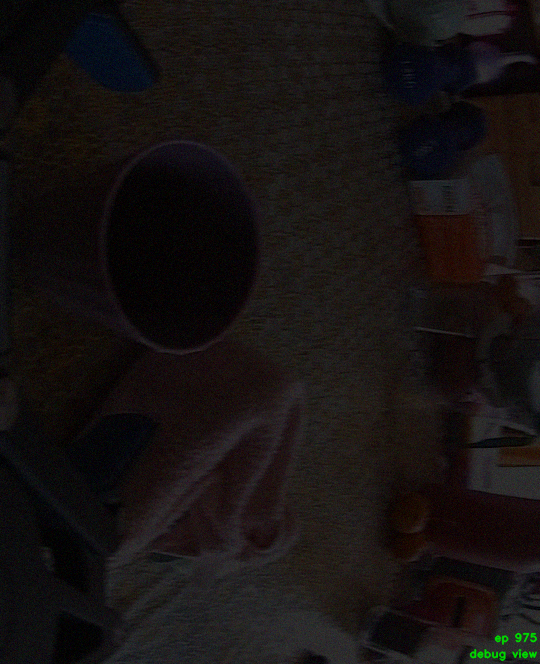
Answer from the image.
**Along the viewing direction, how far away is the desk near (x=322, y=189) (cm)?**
41.6

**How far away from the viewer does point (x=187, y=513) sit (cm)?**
29.6

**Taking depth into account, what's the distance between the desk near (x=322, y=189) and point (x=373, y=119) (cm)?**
11.8

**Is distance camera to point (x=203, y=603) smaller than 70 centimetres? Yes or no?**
yes

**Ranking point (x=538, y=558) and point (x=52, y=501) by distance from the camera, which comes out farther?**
point (x=538, y=558)

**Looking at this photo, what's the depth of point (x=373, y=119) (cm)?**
46.7

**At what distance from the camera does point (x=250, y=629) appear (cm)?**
41.3

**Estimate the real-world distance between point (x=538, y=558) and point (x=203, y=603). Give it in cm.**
42.8

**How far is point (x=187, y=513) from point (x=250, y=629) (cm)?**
20.3

